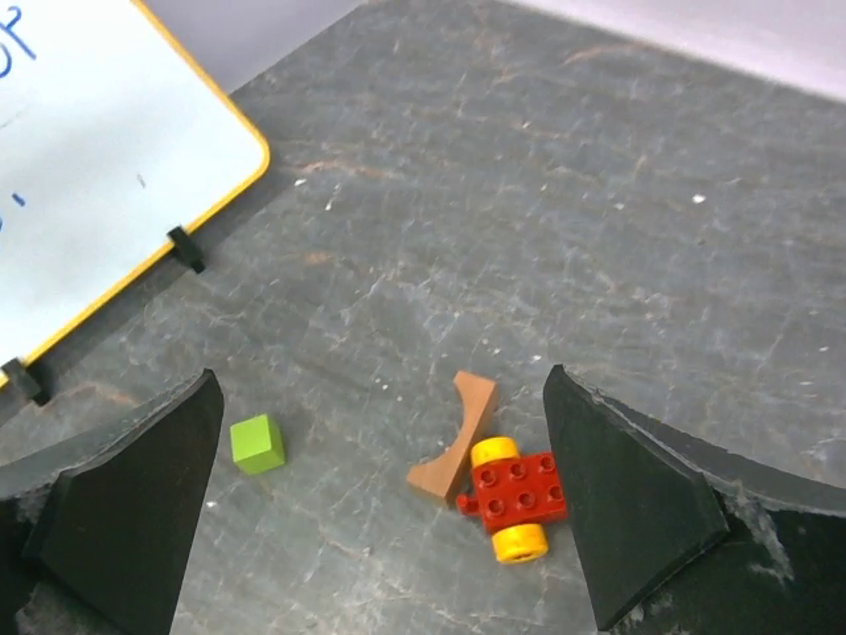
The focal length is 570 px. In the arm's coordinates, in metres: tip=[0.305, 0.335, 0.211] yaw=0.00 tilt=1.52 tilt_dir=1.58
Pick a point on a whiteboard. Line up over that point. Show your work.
Whiteboard: at (42, 99)
Going straight down, the gripper lands at: (454, 564)
Gap right in the image ≈ -0.287 m
Gap up in the image ≈ 0.324 m
Image right, in the arm's axes = (cos(yaw), sin(yaw)) = (cos(0.00), sin(0.00)) = (1.000, 0.000)
Image up, in the arm's axes = (-sin(yaw), cos(yaw)) = (0.000, 1.000)
Move = gap right * image right + gap up * image up = -0.287 * (1.000, 0.000) + 0.324 * (0.000, 1.000) = (-0.287, 0.324) m
Goal = tip + move = (0.305, 0.335) + (-0.287, 0.324) = (0.018, 0.659) m
Length of the move = sqrt((-0.287)^2 + 0.324^2) = 0.433 m
Lined up before the move (within 0.02 m)? 0.433 >= 0.02, so no
